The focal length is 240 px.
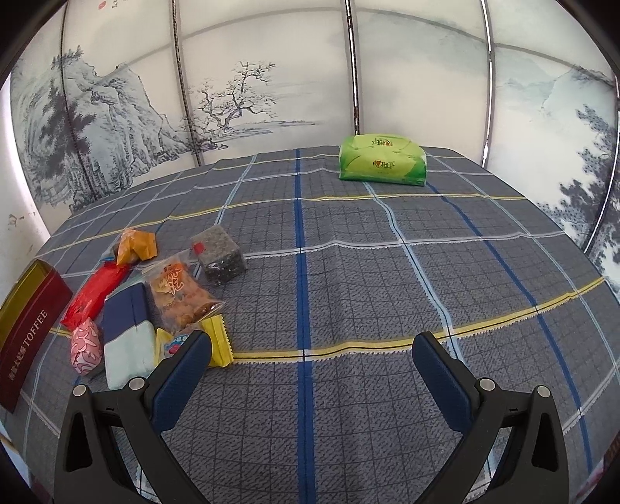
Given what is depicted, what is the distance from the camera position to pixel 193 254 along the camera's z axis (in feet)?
0.796

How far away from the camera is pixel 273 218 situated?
0.283m

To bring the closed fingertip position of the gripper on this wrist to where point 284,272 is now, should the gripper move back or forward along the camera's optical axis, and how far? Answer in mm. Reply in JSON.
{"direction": "forward", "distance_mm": 80}

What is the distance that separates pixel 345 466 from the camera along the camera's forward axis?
3.55 inches

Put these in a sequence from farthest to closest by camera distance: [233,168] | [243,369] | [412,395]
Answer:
[233,168] → [243,369] → [412,395]

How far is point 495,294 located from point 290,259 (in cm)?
19.3

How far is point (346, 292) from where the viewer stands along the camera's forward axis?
184 millimetres

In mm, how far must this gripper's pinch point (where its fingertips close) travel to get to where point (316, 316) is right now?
41

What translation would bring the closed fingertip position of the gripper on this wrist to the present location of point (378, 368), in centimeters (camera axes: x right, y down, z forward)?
(4.1, 2.8, 0.4)

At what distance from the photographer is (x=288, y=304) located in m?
0.182

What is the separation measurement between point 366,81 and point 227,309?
2.214 feet

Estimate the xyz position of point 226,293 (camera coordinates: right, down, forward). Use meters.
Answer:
(-0.072, 0.026, 0.195)

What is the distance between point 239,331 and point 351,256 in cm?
11.8

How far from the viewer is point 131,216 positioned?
365 mm

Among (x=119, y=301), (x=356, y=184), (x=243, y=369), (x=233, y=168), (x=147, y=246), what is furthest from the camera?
(x=233, y=168)

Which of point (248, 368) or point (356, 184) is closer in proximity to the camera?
point (248, 368)

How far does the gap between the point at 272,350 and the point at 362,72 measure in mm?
699

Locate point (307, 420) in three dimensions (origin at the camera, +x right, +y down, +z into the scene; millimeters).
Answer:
(-1, 89, 114)

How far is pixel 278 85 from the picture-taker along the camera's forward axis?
1.719ft

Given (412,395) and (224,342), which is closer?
(412,395)

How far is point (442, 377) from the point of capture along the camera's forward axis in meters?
0.071

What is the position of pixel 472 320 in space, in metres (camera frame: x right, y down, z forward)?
(0.123, 0.044, 0.147)

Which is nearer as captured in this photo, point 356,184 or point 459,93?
point 356,184

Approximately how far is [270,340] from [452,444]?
138mm

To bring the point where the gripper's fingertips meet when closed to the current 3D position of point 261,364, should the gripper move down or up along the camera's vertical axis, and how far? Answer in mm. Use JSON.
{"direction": "down", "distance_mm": 29}

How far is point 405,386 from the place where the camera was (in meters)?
0.122

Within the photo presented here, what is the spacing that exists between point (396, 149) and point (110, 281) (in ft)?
1.427
